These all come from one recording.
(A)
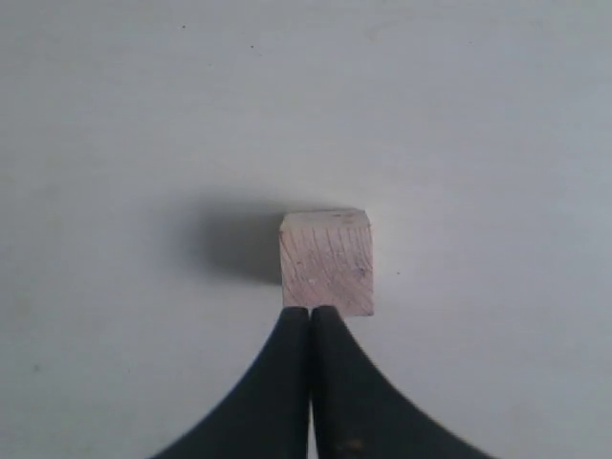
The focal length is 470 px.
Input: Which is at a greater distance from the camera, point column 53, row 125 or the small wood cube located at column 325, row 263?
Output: Point column 53, row 125.
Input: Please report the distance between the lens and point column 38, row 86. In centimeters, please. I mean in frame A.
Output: About 22.9 cm.
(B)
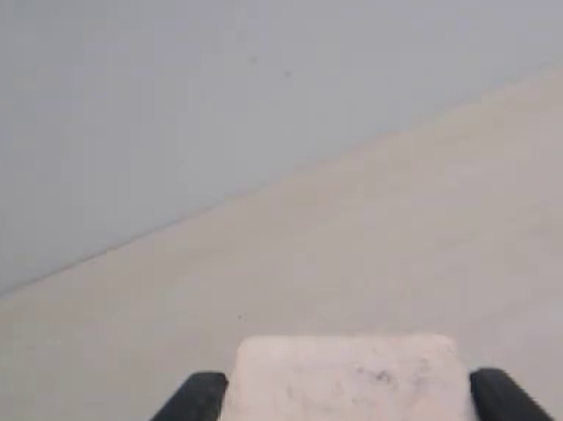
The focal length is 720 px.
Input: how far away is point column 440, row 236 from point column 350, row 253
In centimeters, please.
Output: About 5.5 cm.
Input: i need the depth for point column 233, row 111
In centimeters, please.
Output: About 41.9 cm.
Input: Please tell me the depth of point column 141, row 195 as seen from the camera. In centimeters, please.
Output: About 44.4 cm.
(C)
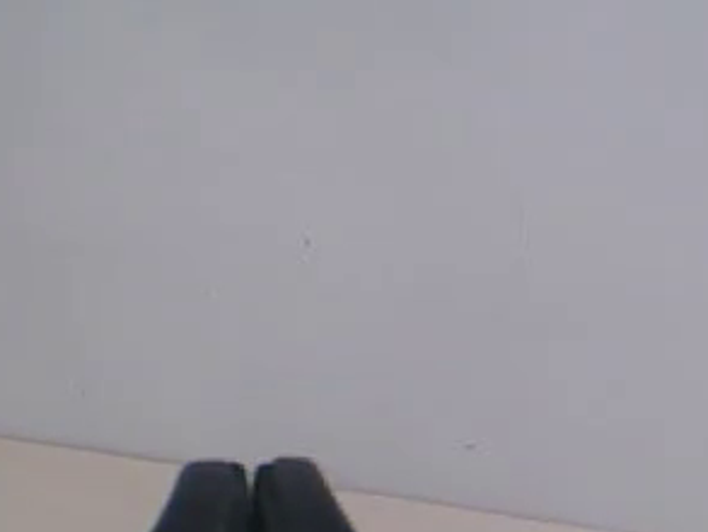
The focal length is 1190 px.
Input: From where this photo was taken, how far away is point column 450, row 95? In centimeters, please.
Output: About 61.9 cm.
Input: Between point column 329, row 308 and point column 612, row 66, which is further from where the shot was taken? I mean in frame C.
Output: Point column 329, row 308.
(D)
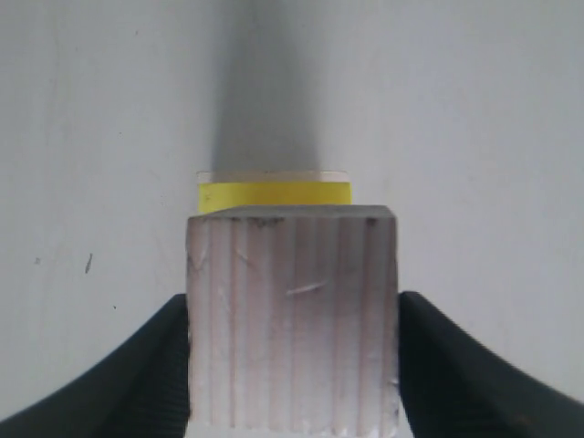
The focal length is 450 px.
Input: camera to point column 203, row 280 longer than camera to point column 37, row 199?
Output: No.
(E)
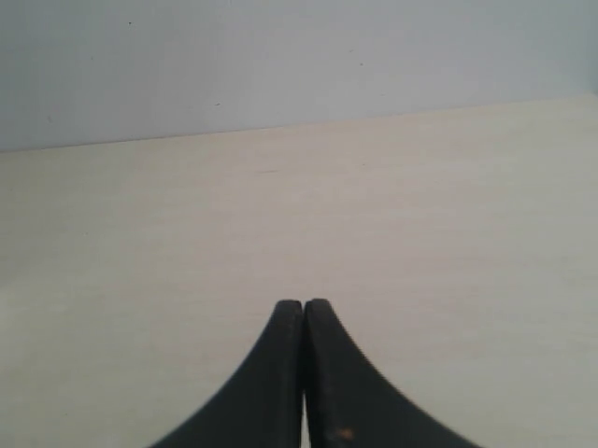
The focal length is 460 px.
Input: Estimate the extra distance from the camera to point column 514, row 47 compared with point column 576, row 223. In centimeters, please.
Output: About 19.7 cm.
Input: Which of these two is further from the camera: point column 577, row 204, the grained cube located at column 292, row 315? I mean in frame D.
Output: Point column 577, row 204.
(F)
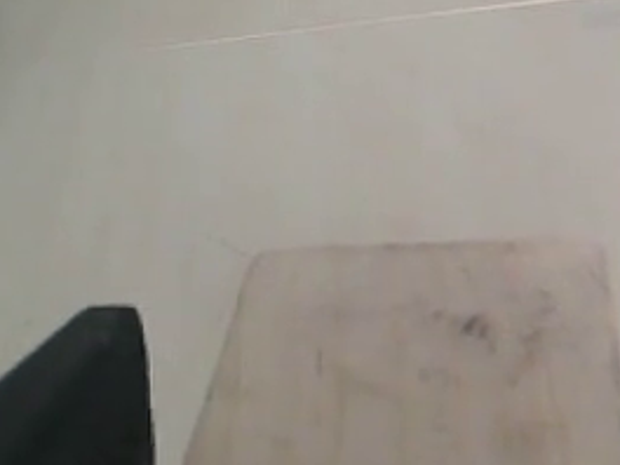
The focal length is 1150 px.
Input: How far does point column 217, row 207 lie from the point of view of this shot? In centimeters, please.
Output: About 60.7 cm.
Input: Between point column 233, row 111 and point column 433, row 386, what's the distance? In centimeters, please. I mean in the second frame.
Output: About 32.9 cm.
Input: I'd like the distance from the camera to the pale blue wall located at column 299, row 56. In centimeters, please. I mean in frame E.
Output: About 63.0 cm.
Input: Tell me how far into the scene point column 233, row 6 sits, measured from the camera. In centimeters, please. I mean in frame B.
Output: About 37.1 cm.
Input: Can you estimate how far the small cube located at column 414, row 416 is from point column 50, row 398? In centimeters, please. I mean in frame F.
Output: About 3.5 cm.
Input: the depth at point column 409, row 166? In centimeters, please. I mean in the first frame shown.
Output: About 22.9 cm.
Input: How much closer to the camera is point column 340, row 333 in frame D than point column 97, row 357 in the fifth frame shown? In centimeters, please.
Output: 25.5 cm.
